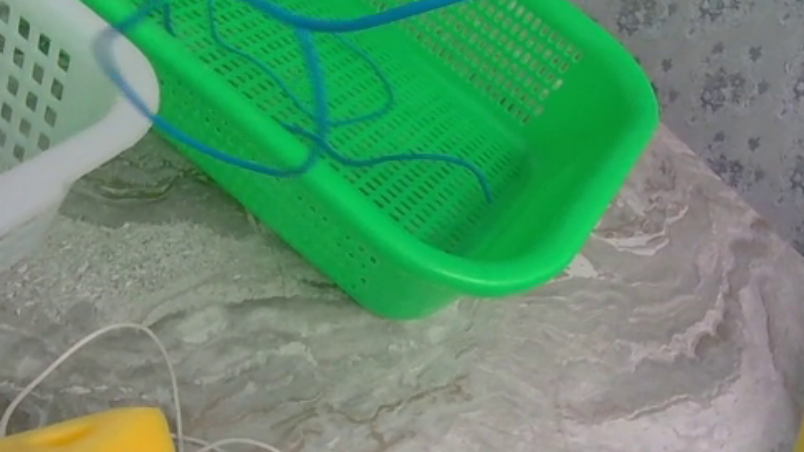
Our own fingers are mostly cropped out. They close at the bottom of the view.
How far in the gripper's pointing direction does the white basket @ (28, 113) lie beyond the fingertips?
7.2 in

Q: lateral offset of the white basket from the end effector's fingertips.
7.3 in left

